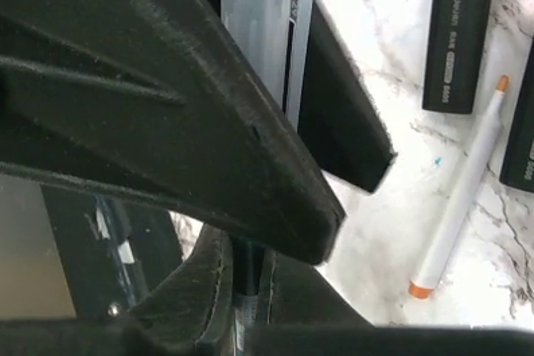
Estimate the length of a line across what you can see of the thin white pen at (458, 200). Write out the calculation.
Physical span ≈ 10.9 cm
Edge pixels: (418, 297), (508, 84)
Apparent span = √((508 - 418)² + (297 - 84)²) = 231 px
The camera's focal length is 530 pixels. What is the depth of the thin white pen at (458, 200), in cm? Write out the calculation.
Depth = focal length · physical span / apparent span = 530 · 10.9 / 231 = 25.0 cm
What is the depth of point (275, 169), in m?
0.082
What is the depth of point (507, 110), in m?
0.241
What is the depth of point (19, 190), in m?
0.448
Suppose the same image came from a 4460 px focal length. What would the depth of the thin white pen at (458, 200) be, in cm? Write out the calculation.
Depth = focal length · physical span / apparent span = 4460 · 10.9 / 231 = 210.5 cm
